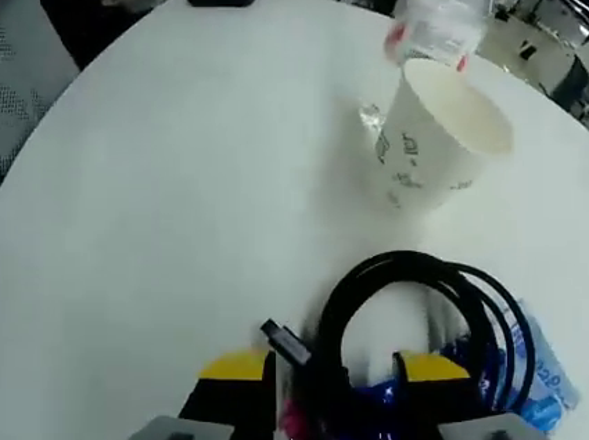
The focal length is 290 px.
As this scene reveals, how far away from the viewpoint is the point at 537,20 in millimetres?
2754

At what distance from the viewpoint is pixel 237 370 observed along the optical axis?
89mm

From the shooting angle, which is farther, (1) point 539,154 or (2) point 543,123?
(2) point 543,123

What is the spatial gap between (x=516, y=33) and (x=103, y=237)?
5630mm

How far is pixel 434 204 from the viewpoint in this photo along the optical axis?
0.153 metres

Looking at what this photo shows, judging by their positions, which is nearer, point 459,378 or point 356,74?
point 459,378

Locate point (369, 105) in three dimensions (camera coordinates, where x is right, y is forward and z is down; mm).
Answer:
(62, 235, -100)

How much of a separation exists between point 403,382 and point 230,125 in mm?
188

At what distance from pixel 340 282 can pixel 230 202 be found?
0.077 metres

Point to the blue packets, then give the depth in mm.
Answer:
[495,386], 103 mm

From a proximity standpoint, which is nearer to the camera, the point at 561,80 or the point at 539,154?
the point at 539,154

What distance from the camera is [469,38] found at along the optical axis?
13.0 cm

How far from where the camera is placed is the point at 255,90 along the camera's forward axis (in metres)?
0.221

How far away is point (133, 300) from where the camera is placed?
0.434ft

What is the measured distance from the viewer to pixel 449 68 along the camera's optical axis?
0.138 m

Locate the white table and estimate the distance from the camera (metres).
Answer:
[135, 220], 0.153 metres

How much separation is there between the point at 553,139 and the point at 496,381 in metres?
0.416

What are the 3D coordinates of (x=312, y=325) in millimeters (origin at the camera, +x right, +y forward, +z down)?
(8, 141, 53)

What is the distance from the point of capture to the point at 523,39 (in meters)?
2.982
